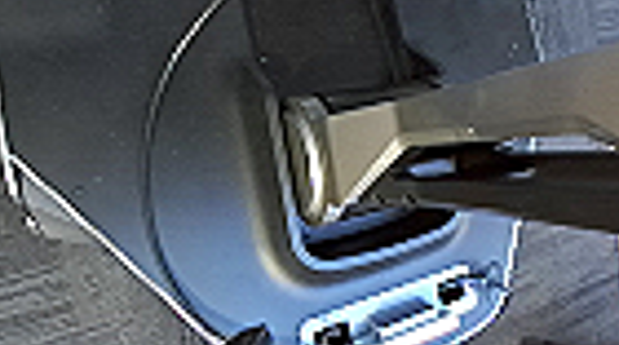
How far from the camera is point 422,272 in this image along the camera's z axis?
18.36 inches

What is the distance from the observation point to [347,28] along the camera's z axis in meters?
0.50

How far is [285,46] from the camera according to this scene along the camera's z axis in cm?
47.0

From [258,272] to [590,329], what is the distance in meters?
1.20

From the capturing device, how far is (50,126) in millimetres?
354

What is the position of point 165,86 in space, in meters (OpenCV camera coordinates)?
(-0.139, -0.083, 0.387)

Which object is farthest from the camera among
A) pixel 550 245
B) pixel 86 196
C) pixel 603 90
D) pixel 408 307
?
pixel 550 245

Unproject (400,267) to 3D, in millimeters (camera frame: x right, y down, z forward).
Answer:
(105, 110, 454)

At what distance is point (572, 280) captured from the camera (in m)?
1.10

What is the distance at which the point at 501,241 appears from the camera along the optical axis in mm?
518

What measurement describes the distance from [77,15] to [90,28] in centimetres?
1.6

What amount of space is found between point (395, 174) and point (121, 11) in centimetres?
30.3

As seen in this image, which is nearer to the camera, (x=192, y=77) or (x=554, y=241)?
(x=192, y=77)

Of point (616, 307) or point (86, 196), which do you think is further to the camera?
point (616, 307)

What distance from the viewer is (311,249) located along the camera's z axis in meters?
0.43

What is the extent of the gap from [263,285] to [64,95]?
256 millimetres

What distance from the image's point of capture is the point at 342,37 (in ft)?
1.64

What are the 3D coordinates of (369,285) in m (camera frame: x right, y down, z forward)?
(0.067, 0.126, 0.438)

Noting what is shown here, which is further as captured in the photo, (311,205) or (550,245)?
(550,245)

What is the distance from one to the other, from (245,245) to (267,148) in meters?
0.10

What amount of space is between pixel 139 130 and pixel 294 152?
0.484 ft

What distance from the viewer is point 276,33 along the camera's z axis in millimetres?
469

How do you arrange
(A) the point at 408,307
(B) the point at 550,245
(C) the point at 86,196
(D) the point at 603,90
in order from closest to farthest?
(D) the point at 603,90 < (C) the point at 86,196 < (A) the point at 408,307 < (B) the point at 550,245
